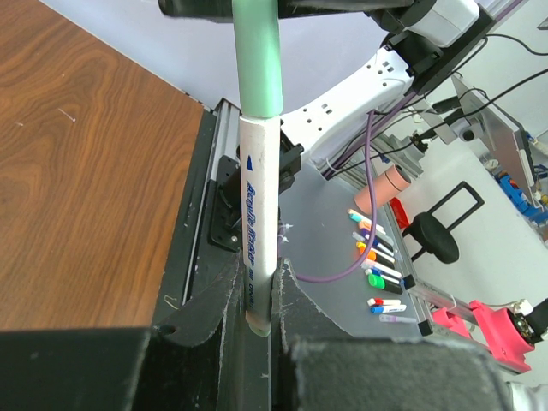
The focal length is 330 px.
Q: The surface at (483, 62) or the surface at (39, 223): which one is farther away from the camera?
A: The surface at (483, 62).
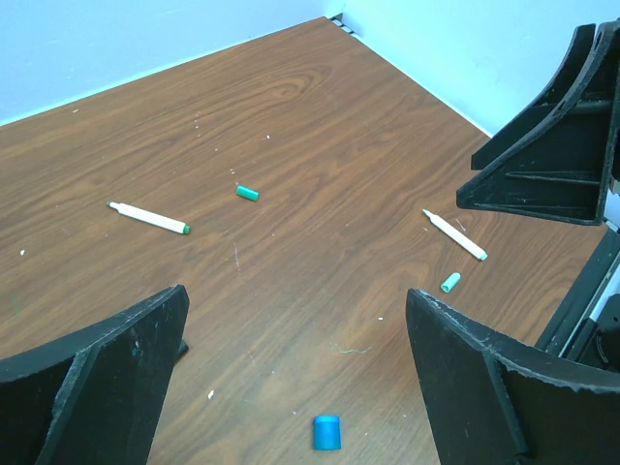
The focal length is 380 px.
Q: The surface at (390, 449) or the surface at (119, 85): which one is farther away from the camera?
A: The surface at (119, 85).
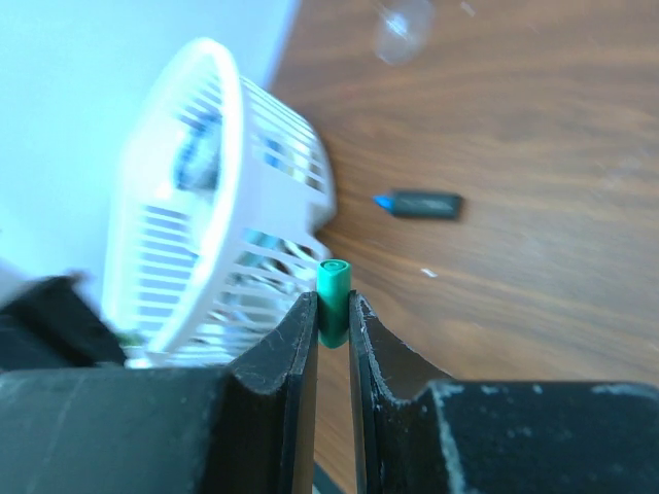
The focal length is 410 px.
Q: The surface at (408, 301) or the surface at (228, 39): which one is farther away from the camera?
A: The surface at (228, 39).
